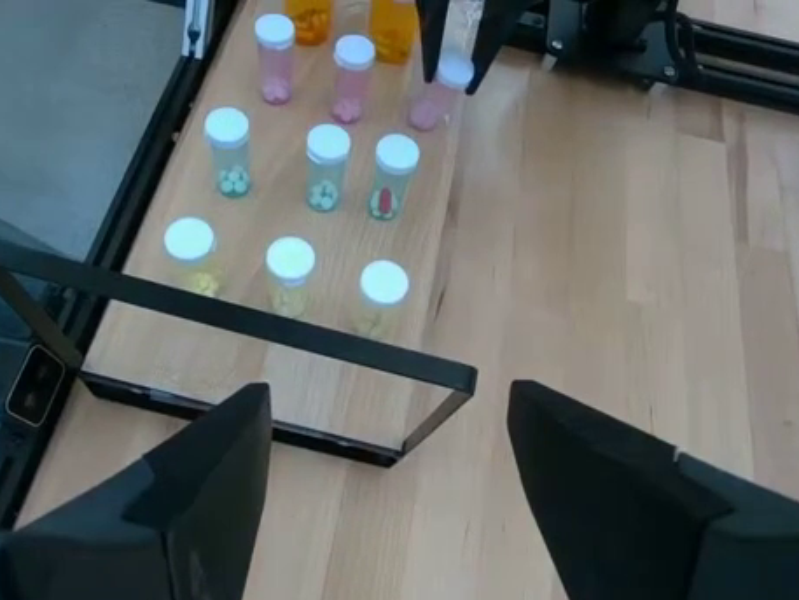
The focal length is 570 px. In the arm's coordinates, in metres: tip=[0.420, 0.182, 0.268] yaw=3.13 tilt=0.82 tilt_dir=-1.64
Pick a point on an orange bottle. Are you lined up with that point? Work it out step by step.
Orange bottle: pixel (319, 25)
Going straight down, the gripper lands at: (337, 536)
Gap right in the picture: about -0.024 m
Gap up in the picture: about 0.377 m
Picture right, in the arm's axes = (cos(yaw), sin(yaw)) = (cos(3.13), sin(3.13)) = (-1.000, 0.012)
Picture up, in the arm's axes = (-sin(yaw), cos(yaw)) = (-0.012, -1.000)
Move = gap right * picture right + gap up * picture up = -0.024 * (-1.000, 0.012) + 0.377 * (-0.012, -1.000) = (0.019, -0.377) m
Target = tip + move = (0.420, 0.182) + (0.019, -0.377) = (0.439, -0.195) m
Length of the move = sqrt(0.019^2 + (-0.377)^2) = 0.377 m
Lined up (within 0.02 m)? 0.377 >= 0.02, so no
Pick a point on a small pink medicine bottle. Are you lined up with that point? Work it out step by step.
Small pink medicine bottle: pixel (354, 55)
Going straight down, the gripper lands at: (337, 536)
Gap right in the picture: about 0.002 m
Gap up in the picture: about 0.290 m
Picture right, in the arm's axes = (cos(yaw), sin(yaw)) = (cos(3.13), sin(3.13)) = (-1.000, 0.012)
Picture up, in the arm's axes = (-sin(yaw), cos(yaw)) = (-0.012, -1.000)
Move = gap right * picture right + gap up * picture up = 0.002 * (-1.000, 0.012) + 0.290 * (-0.012, -1.000) = (-0.005, -0.290) m
Target = tip + move = (0.420, 0.182) + (-0.005, -0.290) = (0.415, -0.108) m
Length of the move = sqrt((-0.005)^2 + (-0.290)^2) = 0.290 m
Lined up (within 0.02 m)? 0.290 >= 0.02, so no
